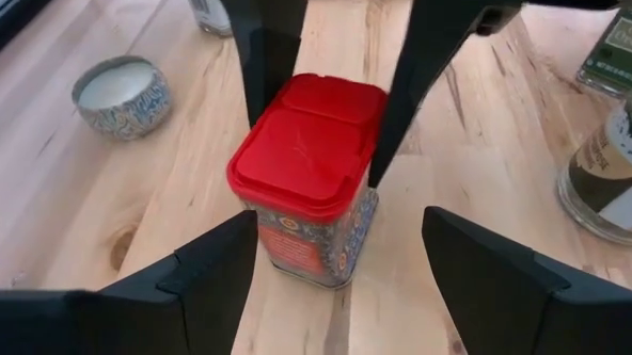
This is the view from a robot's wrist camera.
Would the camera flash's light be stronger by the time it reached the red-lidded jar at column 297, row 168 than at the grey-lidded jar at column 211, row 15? yes
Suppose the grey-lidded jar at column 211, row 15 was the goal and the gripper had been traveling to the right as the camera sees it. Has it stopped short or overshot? overshot
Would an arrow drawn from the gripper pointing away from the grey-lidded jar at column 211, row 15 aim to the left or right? right
